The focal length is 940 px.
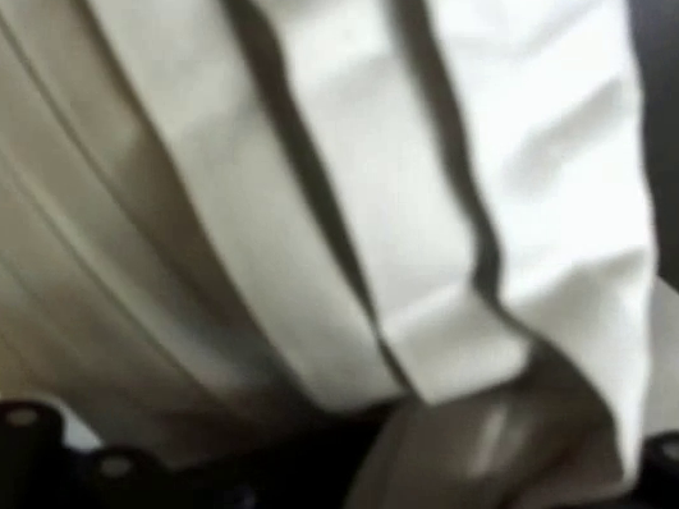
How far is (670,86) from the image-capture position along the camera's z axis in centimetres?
32.3

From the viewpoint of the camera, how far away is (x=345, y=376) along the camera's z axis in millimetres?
137

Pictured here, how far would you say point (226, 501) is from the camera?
0.358ft

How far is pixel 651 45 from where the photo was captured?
1.041 ft

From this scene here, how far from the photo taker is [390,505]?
0.342ft

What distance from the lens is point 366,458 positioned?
0.407 ft

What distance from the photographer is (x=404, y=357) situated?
0.127 metres
